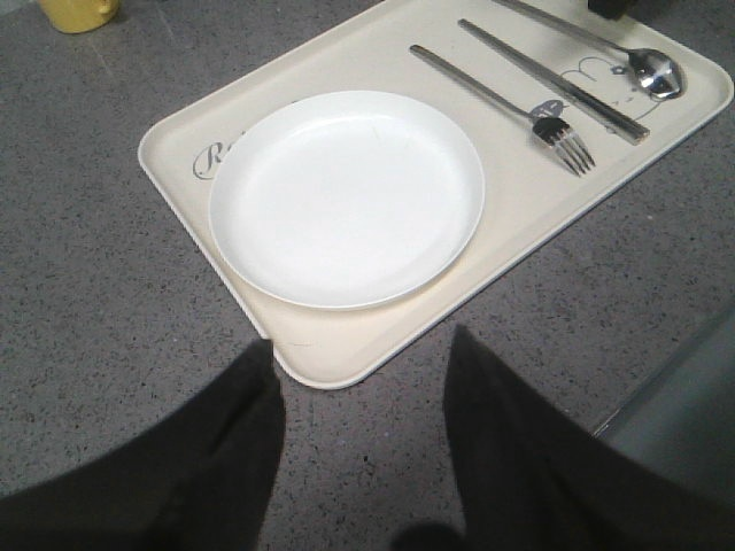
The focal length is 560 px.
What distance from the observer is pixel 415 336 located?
0.323 meters

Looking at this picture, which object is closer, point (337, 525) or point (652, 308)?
point (337, 525)

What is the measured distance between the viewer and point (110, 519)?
60mm

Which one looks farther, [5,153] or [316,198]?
[5,153]

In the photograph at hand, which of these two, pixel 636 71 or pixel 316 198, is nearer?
pixel 316 198

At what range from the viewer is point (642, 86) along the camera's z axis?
42.2cm

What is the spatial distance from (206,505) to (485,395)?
0.050 m

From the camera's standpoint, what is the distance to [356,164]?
0.405 meters

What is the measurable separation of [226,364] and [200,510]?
0.271m

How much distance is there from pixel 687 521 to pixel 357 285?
11.38 inches

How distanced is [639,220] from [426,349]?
16.1 centimetres

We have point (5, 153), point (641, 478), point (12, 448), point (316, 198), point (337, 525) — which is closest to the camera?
point (641, 478)

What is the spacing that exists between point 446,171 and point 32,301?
28.8cm

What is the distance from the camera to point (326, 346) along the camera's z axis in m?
0.332

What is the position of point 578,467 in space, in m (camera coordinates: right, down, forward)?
(0.027, 0.028, 0.074)

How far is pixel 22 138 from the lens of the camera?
1.523ft

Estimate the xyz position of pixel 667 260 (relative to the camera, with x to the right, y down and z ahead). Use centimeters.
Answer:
(18.1, 0.6, 34.3)

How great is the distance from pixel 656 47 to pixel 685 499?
1.491 feet

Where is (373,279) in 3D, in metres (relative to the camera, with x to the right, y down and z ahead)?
(0.003, 0.018, 0.350)

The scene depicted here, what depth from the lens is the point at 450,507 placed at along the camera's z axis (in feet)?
0.913

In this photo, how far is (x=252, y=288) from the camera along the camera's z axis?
35.7 centimetres

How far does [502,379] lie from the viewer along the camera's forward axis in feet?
0.326

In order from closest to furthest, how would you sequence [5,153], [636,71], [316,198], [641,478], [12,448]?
1. [641,478]
2. [12,448]
3. [316,198]
4. [636,71]
5. [5,153]
